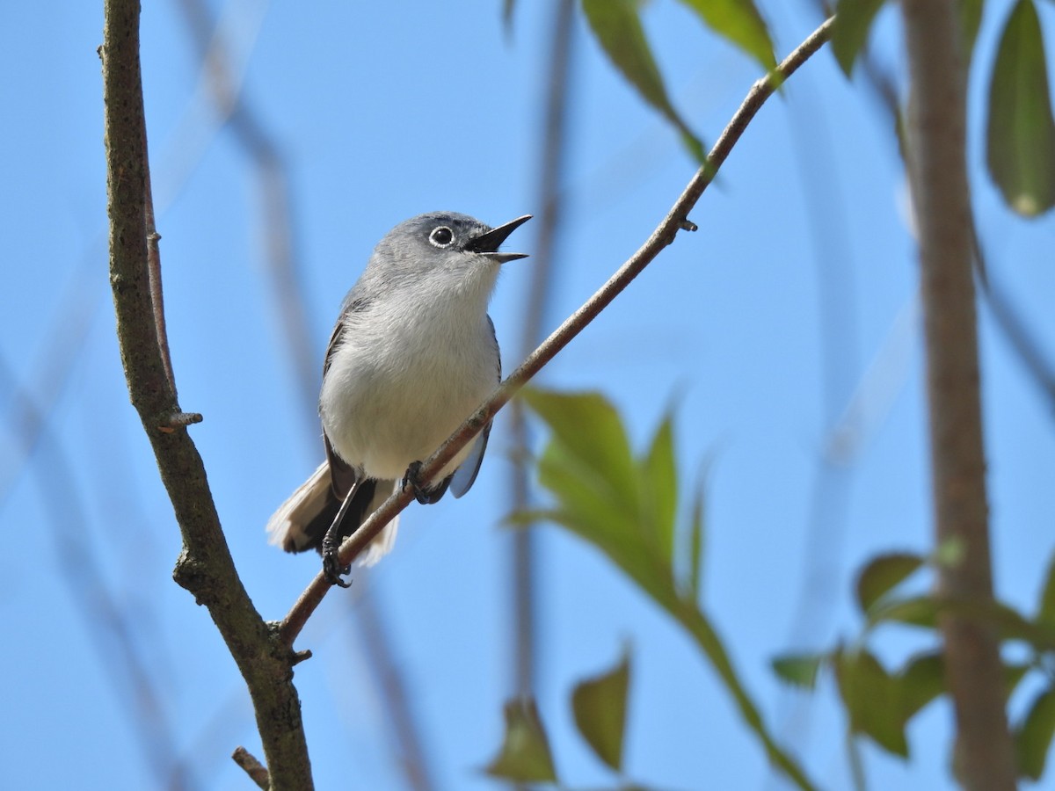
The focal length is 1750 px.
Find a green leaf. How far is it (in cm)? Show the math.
Pixel: (600, 484)
Opposite edges: (547, 391), (658, 600)
Apparent size = sqrt((658 - 547)^2 + (600 - 391)^2) = 237 px
Actual size: about 4.1 cm
Depth = focal length * actual size / apparent size = 1750 * 4.1 / 237 = 30.3 cm
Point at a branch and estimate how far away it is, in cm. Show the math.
Pixel: (565, 327)
Opposite edges: (283, 639), (827, 23)
Apparent size = sqrt((827 - 283)^2 + (639 - 23)^2) = 822 px
Actual size: about 18.9 cm
Depth = focal length * actual size / apparent size = 1750 * 18.9 / 822 = 40.2 cm
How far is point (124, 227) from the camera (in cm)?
42.2
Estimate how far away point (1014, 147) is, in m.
0.357
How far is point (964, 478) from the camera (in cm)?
32.0
